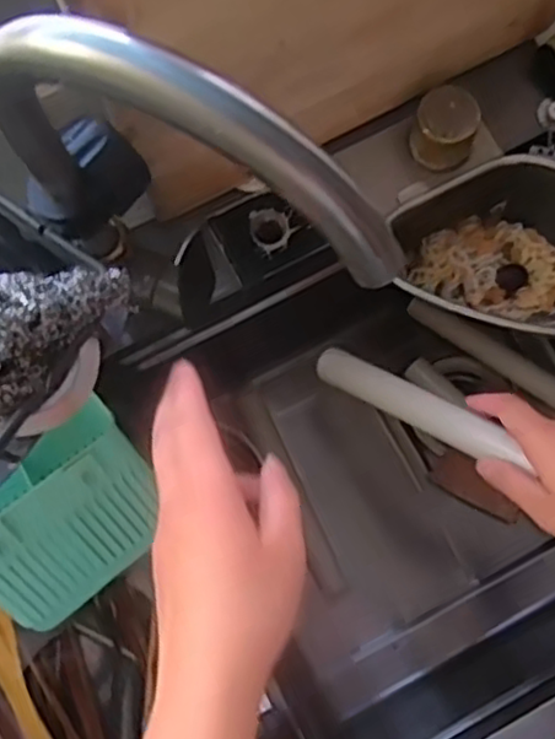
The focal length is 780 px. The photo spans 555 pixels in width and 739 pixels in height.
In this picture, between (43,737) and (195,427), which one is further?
(43,737)

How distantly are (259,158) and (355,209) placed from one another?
42mm

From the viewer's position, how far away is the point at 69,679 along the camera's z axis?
1.946 ft

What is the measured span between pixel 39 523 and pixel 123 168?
0.24 metres

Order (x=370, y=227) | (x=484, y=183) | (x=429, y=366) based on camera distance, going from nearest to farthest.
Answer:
1. (x=370, y=227)
2. (x=484, y=183)
3. (x=429, y=366)

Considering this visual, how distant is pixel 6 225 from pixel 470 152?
1.139 ft

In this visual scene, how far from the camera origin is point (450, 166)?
0.60 meters

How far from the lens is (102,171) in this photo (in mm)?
424

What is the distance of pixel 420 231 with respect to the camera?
0.66 metres

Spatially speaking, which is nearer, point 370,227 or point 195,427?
point 370,227

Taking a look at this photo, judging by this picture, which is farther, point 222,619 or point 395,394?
point 395,394

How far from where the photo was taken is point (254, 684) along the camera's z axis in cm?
30.9

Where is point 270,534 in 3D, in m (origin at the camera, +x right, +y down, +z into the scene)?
(-0.002, 0.072, 0.339)

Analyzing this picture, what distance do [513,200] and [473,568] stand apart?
34.5cm

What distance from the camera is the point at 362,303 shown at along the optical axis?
0.78 meters

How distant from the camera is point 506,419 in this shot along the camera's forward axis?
0.49 meters

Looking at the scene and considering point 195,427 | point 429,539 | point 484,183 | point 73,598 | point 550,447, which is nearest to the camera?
point 195,427

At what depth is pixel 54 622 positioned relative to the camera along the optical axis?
564mm

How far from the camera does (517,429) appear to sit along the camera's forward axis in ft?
1.58

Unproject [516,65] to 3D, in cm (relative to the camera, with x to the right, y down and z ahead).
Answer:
(19.5, -24.6, 63.8)

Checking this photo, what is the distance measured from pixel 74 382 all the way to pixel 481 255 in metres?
0.37

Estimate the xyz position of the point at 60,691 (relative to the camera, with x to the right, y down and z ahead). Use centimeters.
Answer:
(-16.1, 24.1, 58.6)

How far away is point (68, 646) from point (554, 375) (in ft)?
1.67
